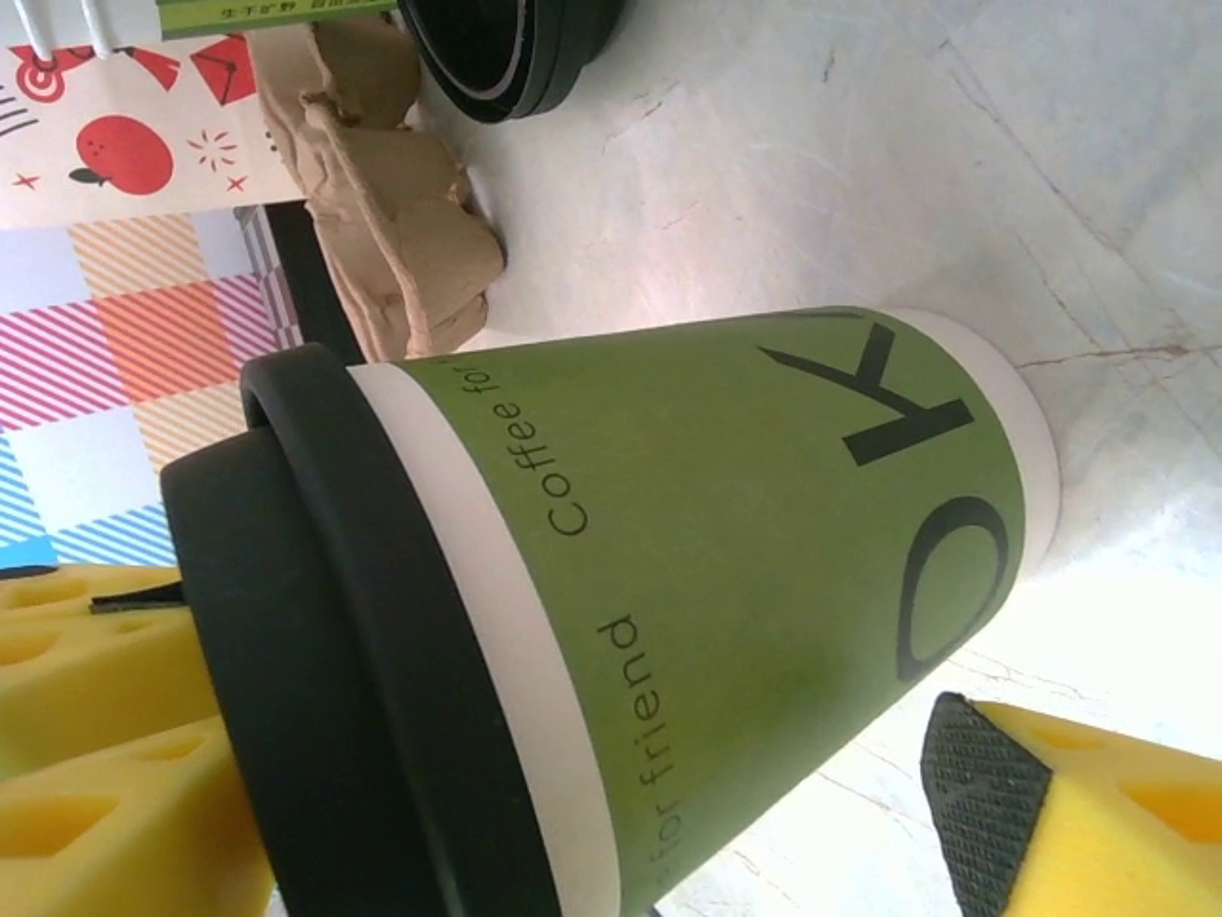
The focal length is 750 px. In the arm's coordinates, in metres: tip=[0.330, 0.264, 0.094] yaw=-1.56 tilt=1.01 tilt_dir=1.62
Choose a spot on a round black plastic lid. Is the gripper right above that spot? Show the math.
Round black plastic lid: at (367, 726)
Going straight down, the gripper lands at: (1016, 534)
Gap right in the picture ~ 0.005 m, after correcting for the viewing angle (in raw pixels, the point is left of the landing spot)
Gap up in the picture ~ 0.025 m, after correcting for the viewing angle (in raw pixels, the point is below the landing spot)
Picture right, in the arm's axes = (cos(yaw), sin(yaw)) = (cos(-1.56), sin(-1.56)) = (0.011, -1.000)
Picture up, in the arm's axes = (-sin(yaw), cos(yaw)) = (1.000, 0.011)
Move = gap right * picture right + gap up * picture up = 0.005 * (0.011, -1.000) + 0.025 * (1.000, 0.011) = (0.025, -0.005) m
New position = tip + move = (0.330, 0.264) + (0.025, -0.005) = (0.355, 0.259) m
Length of the move = sqrt(0.025**2 + (-0.005)**2) = 0.025 m
Lined up (within 0.02 m)? 0.025 >= 0.02, so no
